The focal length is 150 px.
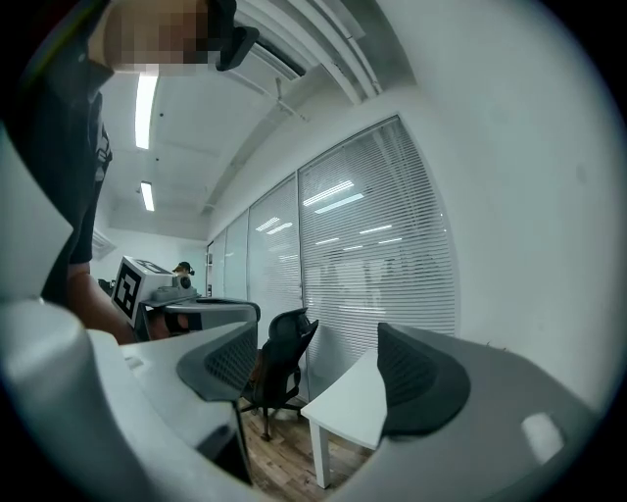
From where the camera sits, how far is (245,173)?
2621 mm

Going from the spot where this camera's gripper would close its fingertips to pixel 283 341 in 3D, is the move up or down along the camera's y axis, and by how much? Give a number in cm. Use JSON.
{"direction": "down", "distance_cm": 49.3}

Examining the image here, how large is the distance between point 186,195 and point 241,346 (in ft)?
15.90

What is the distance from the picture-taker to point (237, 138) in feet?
6.65

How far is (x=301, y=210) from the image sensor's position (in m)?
1.45

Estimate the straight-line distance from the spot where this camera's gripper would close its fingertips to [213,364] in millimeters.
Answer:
72

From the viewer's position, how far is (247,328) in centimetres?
7.9

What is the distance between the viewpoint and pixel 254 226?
2080 millimetres

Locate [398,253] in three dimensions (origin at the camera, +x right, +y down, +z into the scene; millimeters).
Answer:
(526, 27, 855)

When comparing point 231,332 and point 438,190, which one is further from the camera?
point 438,190

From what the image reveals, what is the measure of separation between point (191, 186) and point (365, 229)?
4.17 m

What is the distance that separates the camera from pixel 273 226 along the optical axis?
172.4 centimetres

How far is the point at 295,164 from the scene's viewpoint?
1.58m

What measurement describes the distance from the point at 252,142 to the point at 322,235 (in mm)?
2420

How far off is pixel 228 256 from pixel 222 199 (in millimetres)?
1805

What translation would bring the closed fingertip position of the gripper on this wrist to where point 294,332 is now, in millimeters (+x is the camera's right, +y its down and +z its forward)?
(-116, 466, 735)

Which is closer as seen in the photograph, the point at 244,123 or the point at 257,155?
the point at 244,123

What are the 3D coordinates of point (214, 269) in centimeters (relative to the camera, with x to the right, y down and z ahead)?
(-256.5, 51.3, 335.3)

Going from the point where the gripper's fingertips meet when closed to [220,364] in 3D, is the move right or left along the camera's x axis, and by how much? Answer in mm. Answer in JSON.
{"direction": "left", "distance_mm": 34}

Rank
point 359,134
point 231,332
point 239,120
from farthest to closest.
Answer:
point 239,120, point 359,134, point 231,332

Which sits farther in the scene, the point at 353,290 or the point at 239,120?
the point at 239,120

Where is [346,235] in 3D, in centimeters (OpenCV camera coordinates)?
(24.3, -10.1, 110.5)

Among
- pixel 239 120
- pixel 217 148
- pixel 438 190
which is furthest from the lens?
pixel 217 148

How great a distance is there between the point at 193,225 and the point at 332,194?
4876 millimetres

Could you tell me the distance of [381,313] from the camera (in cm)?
86.8

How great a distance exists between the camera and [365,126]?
1042 mm

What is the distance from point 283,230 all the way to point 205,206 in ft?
12.58
